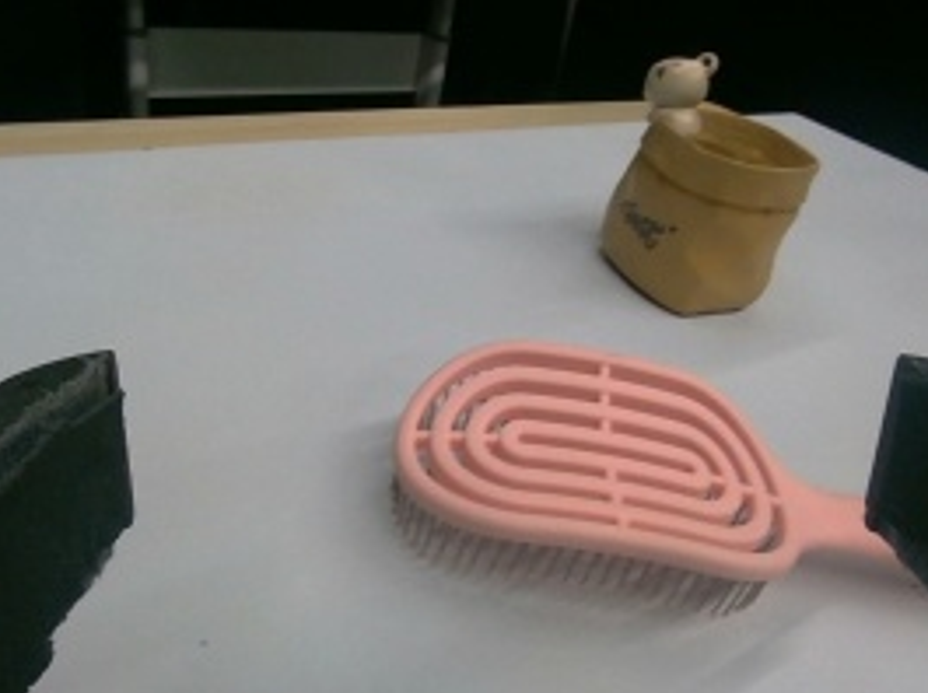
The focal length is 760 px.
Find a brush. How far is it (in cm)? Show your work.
Position in the image: (600, 477)
Opposite edges: (629, 598), (670, 370)
Span in pixels = √((670 − 629)² + (598 − 370)²) = 232 px
True span ≈ 7.1 cm
Distance from the camera = focal length × true span ÷ span in pixels = 760 × 7.1 ÷ 232 = 23.3 cm
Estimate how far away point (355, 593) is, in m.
0.208
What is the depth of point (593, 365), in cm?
24.3
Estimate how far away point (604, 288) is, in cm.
37.1
